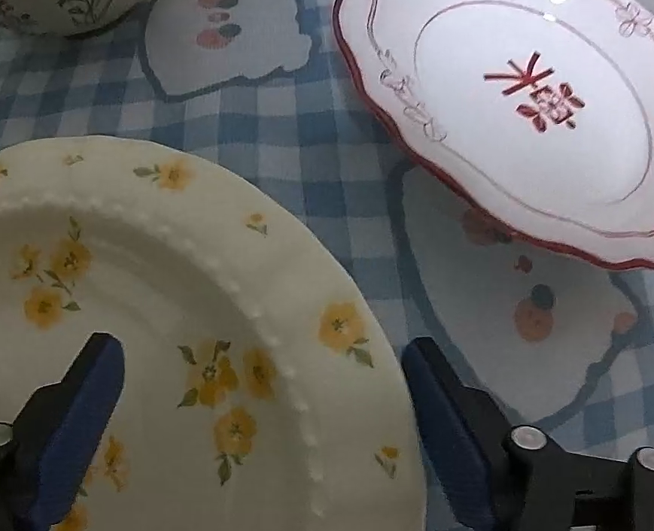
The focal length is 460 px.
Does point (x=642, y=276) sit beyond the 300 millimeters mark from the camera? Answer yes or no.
no
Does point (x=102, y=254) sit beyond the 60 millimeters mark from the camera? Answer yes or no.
yes
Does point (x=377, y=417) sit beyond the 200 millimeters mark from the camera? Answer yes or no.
no
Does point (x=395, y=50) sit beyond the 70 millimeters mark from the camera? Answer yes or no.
yes
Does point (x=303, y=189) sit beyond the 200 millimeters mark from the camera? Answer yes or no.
no
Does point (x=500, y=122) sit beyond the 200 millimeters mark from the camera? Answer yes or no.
no
